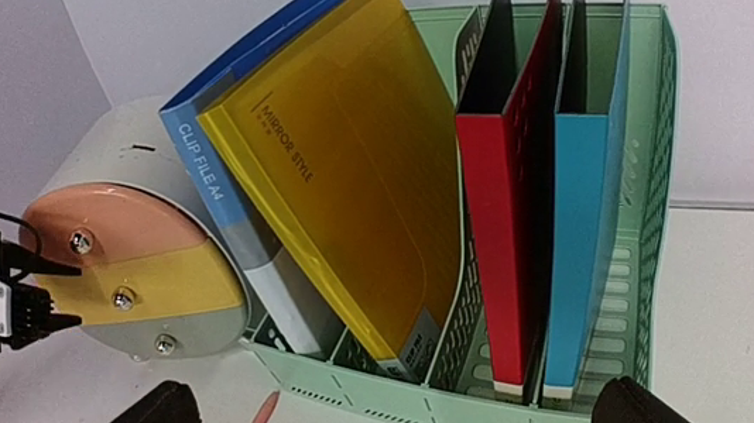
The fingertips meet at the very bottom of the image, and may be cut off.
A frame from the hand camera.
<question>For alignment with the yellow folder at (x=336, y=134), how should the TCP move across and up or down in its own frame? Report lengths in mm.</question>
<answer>Aligning the claw with the yellow folder at (x=336, y=134) in the gripper frame takes 39 millimetres left and 33 millimetres down.</answer>
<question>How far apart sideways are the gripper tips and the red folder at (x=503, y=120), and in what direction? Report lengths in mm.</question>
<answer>41 millimetres right to line up with the red folder at (x=503, y=120).</answer>
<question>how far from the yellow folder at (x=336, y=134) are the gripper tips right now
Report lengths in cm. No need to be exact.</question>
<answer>Roughly 24 centimetres.</answer>
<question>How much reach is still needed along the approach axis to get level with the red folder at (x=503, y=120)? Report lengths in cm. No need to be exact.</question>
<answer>Roughly 11 centimetres.</answer>
